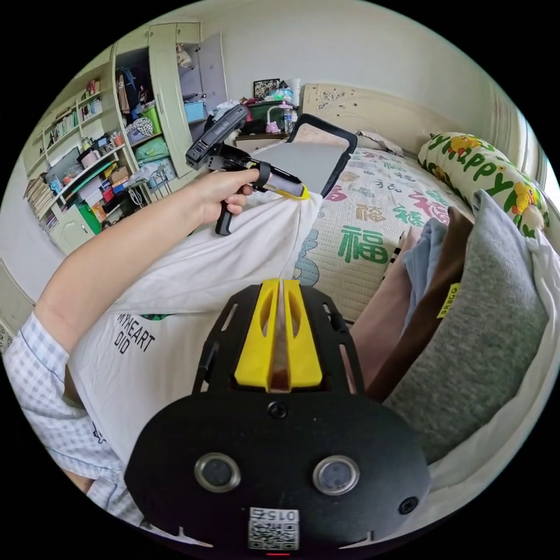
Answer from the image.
The spot at pixel <415, 300> or the spot at pixel <356, 209>, which one's closer?
Answer: the spot at pixel <415, 300>
Find the difference in distance from the camera, the spot at pixel <331, 266> versus the spot at pixel <390, 324>. Answer in metres.
Answer: about 0.114 meters
Tell me the distance from the viewpoint to the spot at pixel <376, 254>. Answer in metres.
Answer: about 0.287 meters
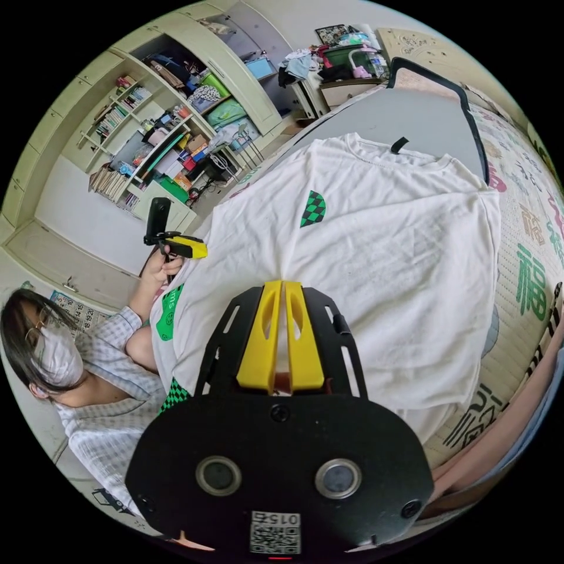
The spot at pixel <348, 254> or the spot at pixel <359, 312>, which one's closer?
Answer: the spot at pixel <359, 312>
Find the difference in distance from the camera, the spot at pixel <226, 294> versus the spot at pixel <345, 298>. Answer in metres.
Answer: about 0.081 meters
Tell me the distance from the viewpoint to the spot at pixel <363, 252>. Answer in metres.
Answer: about 0.183 meters
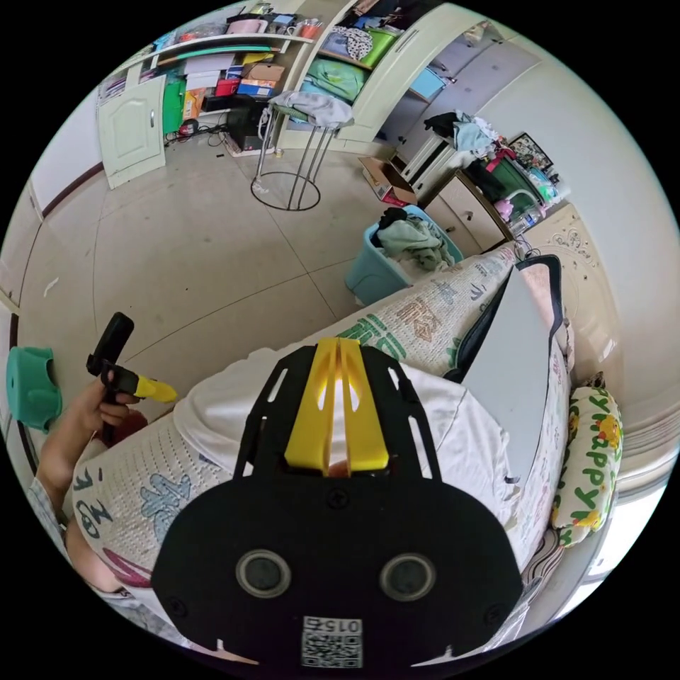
The spot at pixel <333, 168> or the spot at pixel <316, 354>, which one's closer?
Answer: the spot at pixel <316, 354>
Find the difference in distance from the camera, the spot at pixel <442, 251> versus the spot at pixel <229, 467>. Answer in metres.
Answer: about 0.559 meters
Tell me the distance from the viewpoint to the spot at pixel <462, 187>. Answer in metres.
Answer: about 0.937 meters
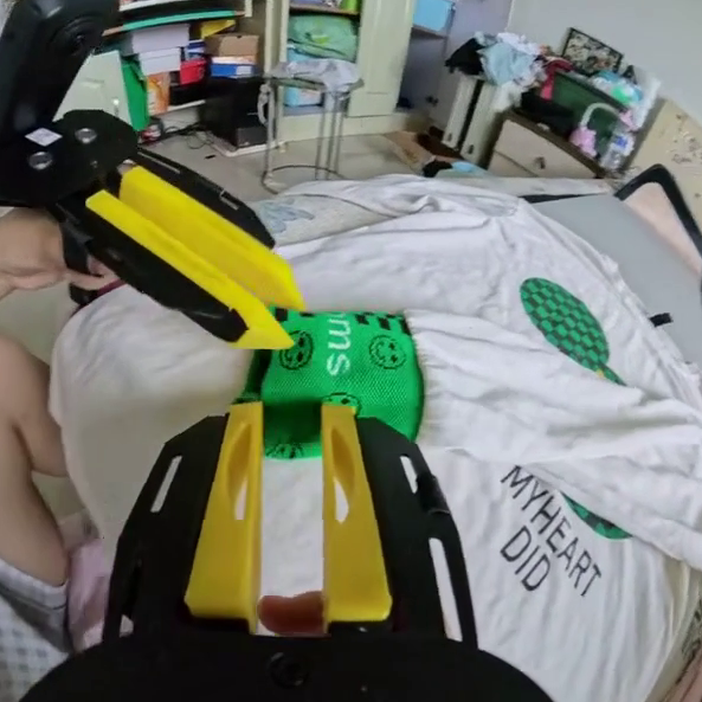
The spot at pixel <98, 593> or the spot at pixel <193, 348>, which one's closer?
Answer: the spot at pixel <193, 348>
Tell me the distance from the viewpoint to the spot at pixel <523, 552>. Answer in metres.
Answer: about 0.185 meters
